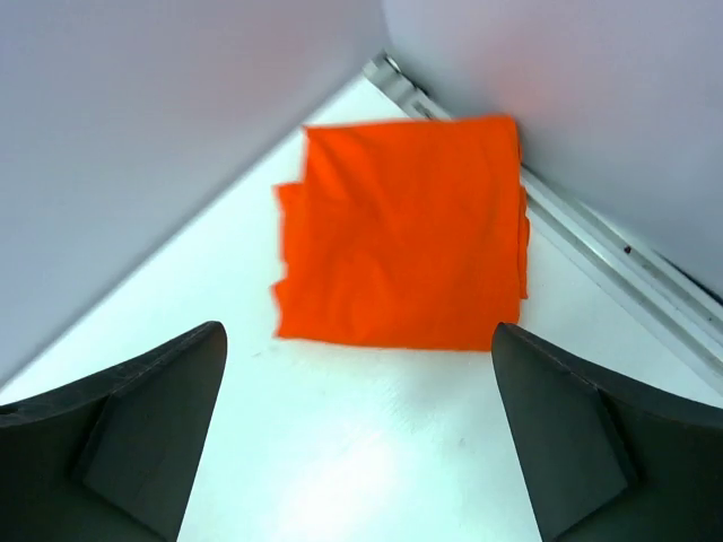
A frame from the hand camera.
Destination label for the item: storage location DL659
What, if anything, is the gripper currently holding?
Nothing
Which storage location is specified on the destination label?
The specified storage location is DL659.
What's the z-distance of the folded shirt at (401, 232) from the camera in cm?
roughly 41.1 centimetres
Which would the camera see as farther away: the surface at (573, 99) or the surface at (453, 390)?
the surface at (453, 390)
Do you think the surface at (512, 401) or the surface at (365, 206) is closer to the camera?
the surface at (512, 401)
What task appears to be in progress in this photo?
The robot appears to be folding or handling a piece of orange cloth.
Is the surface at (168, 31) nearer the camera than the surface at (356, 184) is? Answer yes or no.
yes
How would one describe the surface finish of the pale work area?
Plain and glossy, with soft reflections
